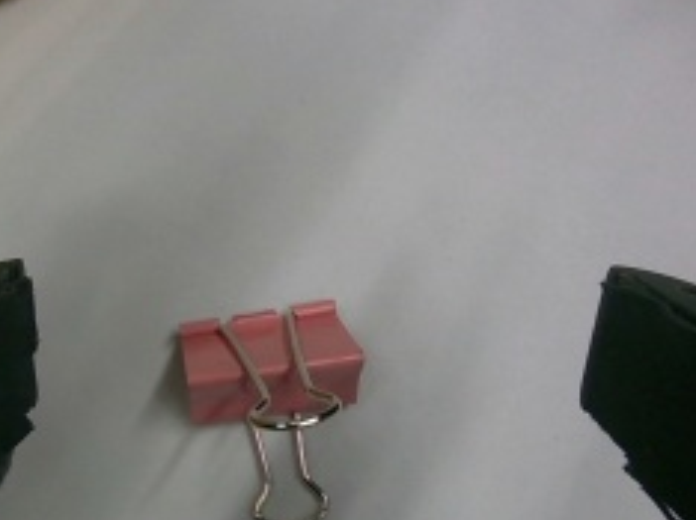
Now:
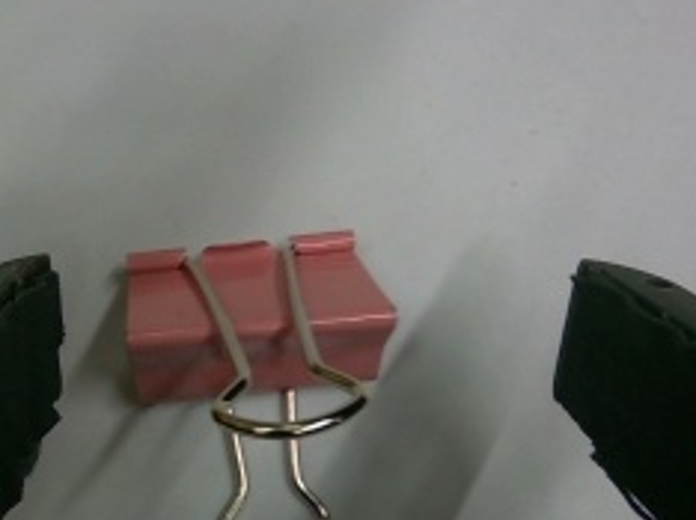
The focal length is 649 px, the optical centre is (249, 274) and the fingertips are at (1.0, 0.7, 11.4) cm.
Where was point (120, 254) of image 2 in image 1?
[174, 323]
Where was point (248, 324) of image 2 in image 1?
[265, 367]
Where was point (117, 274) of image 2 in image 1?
[172, 338]
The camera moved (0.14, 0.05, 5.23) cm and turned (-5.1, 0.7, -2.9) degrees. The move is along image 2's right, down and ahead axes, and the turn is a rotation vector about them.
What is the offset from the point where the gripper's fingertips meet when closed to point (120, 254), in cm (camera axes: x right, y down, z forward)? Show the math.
Same point in image 1: (174, 323)
Lens distortion: small
Without the rotation = (174, 323) rotated by (5.1, -0.7, 2.9) degrees = (165, 261)
Shift in x = 165 - 120 = 45 px
Pixels from centre = 165 - 249 = -84 px
Depth = (focal length · move right - pixels from centre · move ahead) / shift = (649 · 0.14 - (-84) · 5.23) / 45 = (90.86 - (-439.32)) / 45 = 530.18 / 45 = 11.8 cm
Right of the camera = (x - centre x) · depth / focal length = (120 - 249) · 11.8 / 649 = -2.3 cm
Down from the camera = (y - centre y) · depth / focal length = (254 - 274) · 11.8 / 649 = -0.4 cm
From the fingertips = (right, down, depth) - fingertips = (-2.3, -0.4, 11.8) - (1.0, 0.7, 11.4) = (-3.3, -1.1, 0.4) cm
Between the fingers? maybe
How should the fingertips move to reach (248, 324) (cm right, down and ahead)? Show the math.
Same point in image 1: (265, 367)
Lens distortion: small
Without the rotation = (265, 367) rotated by (5.1, -0.7, 2.9) degrees = (254, 309)
Shift in y = 309 - 324 = -15 px
Pixels from centre = 309 - 274 = 35 px
Depth = (focal length · move down - pixels from centre · move ahead) / shift = (649 · 0.05 - 35 · 5.23) / (-15) = (32.45 - 183.05) / (-15) = -150.6 / (-15) = 10.0 cm
Right of the camera = (x - centre x) · depth / focal length = (248 - 249) · 10.0 / 649 = 0.0 cm
Down from the camera = (y - centre y) · depth / focal length = (324 - 274) · 10.0 / 649 = 0.8 cm
From the fingertips = (right, down, depth) - fingertips = (0.0, 0.8, 10.0) - (1.0, 0.7, 11.4) = (-1.0, 0.1, -1.4) cm
Between the fingers? yes
